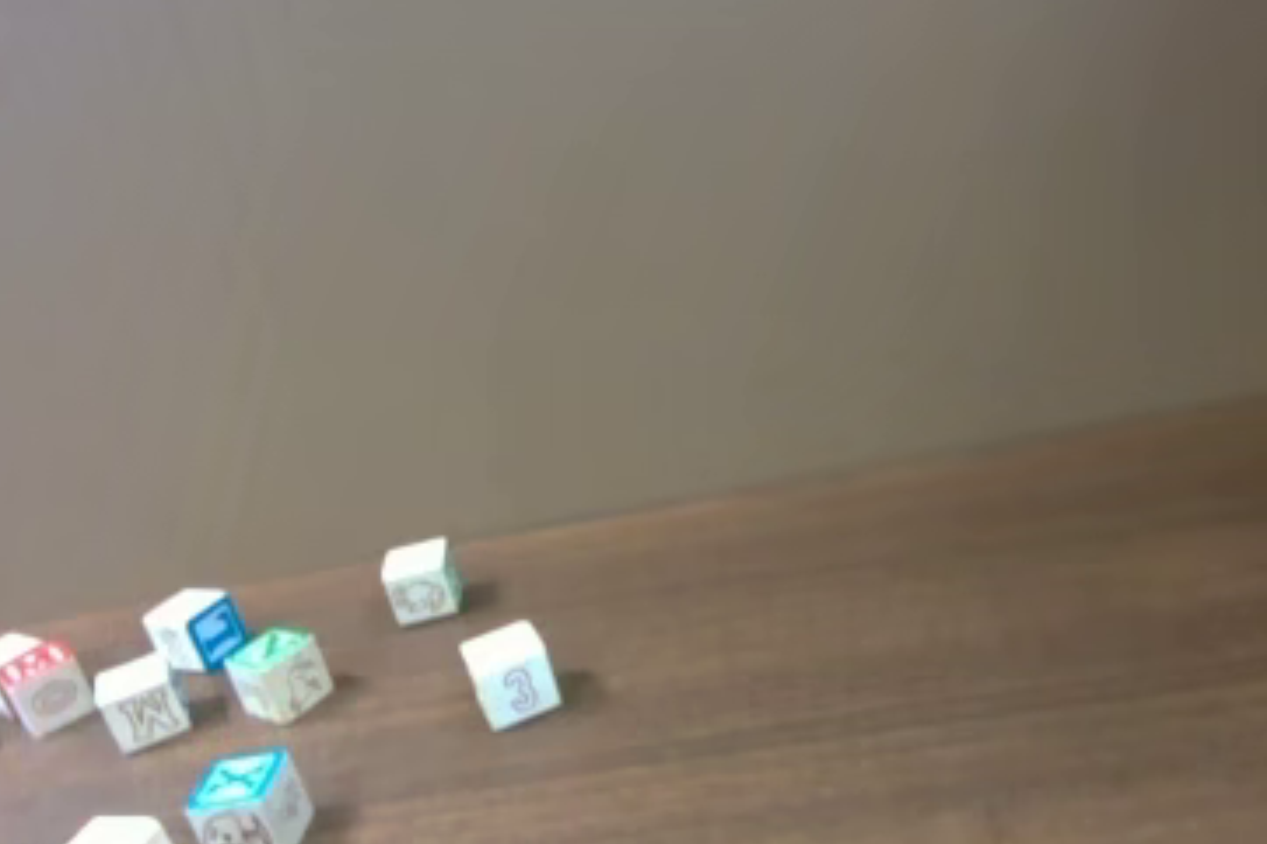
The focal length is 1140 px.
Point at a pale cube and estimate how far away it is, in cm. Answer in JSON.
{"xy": [505, 656], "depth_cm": 45.6}
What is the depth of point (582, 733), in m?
0.446
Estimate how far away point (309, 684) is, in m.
0.502
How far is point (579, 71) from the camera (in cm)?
53.7
